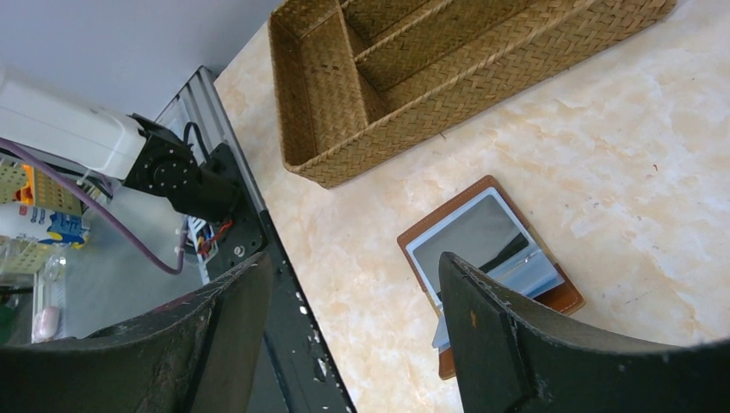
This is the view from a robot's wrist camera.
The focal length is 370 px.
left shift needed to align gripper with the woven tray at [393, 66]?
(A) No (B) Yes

A

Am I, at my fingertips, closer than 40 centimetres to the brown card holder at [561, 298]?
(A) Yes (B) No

A

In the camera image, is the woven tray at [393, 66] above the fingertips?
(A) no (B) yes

B

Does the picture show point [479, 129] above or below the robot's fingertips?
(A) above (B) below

A

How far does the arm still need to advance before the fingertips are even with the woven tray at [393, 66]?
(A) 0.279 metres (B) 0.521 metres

A

